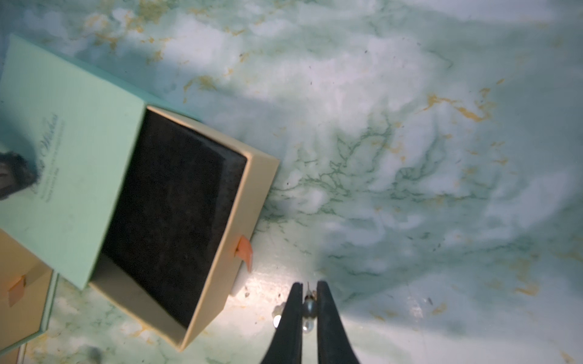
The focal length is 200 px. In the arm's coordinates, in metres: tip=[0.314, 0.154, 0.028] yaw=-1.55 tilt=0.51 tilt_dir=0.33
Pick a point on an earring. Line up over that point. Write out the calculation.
Earring: at (308, 307)
Where the gripper would land: (308, 278)
Gap right in the picture ≈ 0.004 m
Gap up in the picture ≈ 0.004 m
Picture right, in the arm's axes = (cos(yaw), sin(yaw)) = (cos(-1.55), sin(-1.55)) = (0.021, -1.000)
Picture up, in the arm's axes = (-sin(yaw), cos(yaw)) = (1.000, 0.021)
Move = gap right × picture right + gap up × picture up = 0.004 × (0.021, -1.000) + 0.004 × (1.000, 0.021) = (0.004, -0.004) m
Goal = tip + move = (0.314, 0.154) + (0.004, -0.004) = (0.318, 0.150) m
Distance to move = √(0.004² + (-0.004)²) = 0.006 m
Already lined up (within 0.02 m)? 0.006 < 0.02, so yes
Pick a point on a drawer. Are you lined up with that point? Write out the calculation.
Drawer: at (252, 188)
Where the gripper would land: (308, 278)
Gap right in the picture ≈ -0.022 m
Gap up in the picture ≈ 0.046 m
Picture right, in the arm's axes = (cos(yaw), sin(yaw)) = (cos(-1.55), sin(-1.55)) = (0.021, -1.000)
Picture up, in the arm's axes = (-sin(yaw), cos(yaw)) = (1.000, 0.021)
Move = gap right × picture right + gap up × picture up = -0.022 × (0.021, -1.000) + 0.046 × (1.000, 0.021) = (0.046, 0.023) m
Goal = tip + move = (0.314, 0.154) + (0.046, 0.023) = (0.360, 0.177) m
Distance to move = √(0.046² + 0.023²) = 0.051 m
Lined up (within 0.02 m)? 0.051 ≥ 0.02, so no
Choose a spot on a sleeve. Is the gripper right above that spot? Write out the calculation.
Sleeve: at (72, 150)
Where the gripper would land: (308, 278)
Gap right in the picture ≈ -0.110 m
Gap up in the picture ≈ 0.062 m
Picture right, in the arm's axes = (cos(yaw), sin(yaw)) = (cos(-1.55), sin(-1.55)) = (0.021, -1.000)
Picture up, in the arm's axes = (-sin(yaw), cos(yaw)) = (1.000, 0.021)
Move = gap right × picture right + gap up × picture up = -0.110 × (0.021, -1.000) + 0.062 × (1.000, 0.021) = (0.060, 0.111) m
Goal = tip + move = (0.314, 0.154) + (0.060, 0.111) = (0.374, 0.265) m
Distance to move = √(0.060² + 0.111²) = 0.126 m
Lined up (within 0.02 m)? 0.126 ≥ 0.02, so no
